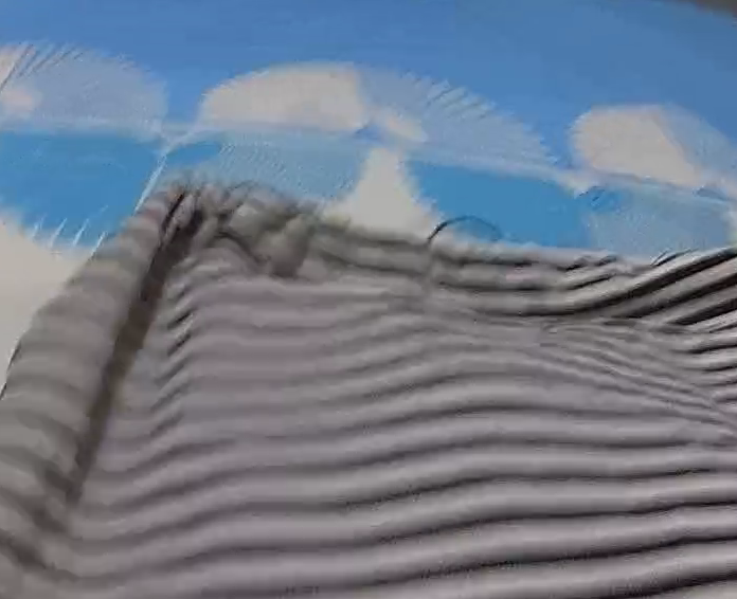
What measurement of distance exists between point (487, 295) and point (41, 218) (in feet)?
0.889

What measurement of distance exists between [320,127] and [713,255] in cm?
30.6

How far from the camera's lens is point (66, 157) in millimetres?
518

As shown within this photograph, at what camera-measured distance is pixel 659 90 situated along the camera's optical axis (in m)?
0.815

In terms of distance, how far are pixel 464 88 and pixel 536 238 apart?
0.234 meters

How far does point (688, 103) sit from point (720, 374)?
1.766 feet

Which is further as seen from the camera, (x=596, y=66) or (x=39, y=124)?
(x=596, y=66)

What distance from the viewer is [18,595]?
24.0 cm

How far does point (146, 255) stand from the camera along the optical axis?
356mm

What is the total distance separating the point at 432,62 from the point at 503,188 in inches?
8.94

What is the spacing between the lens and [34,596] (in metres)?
0.243

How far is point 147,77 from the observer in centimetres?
63.0

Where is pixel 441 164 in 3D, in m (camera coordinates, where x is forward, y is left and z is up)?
(0.580, -0.053, 0.100)

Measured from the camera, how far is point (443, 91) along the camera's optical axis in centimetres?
69.0

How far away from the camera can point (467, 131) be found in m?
0.634

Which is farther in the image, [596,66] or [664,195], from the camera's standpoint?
[596,66]

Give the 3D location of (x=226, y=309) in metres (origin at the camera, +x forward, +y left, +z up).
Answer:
(0.349, 0.063, -0.004)

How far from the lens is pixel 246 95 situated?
62.4 centimetres

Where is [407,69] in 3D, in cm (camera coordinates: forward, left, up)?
(71.4, -3.7, 21.4)

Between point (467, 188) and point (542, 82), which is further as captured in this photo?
point (542, 82)

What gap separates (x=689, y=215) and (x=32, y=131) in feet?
1.663
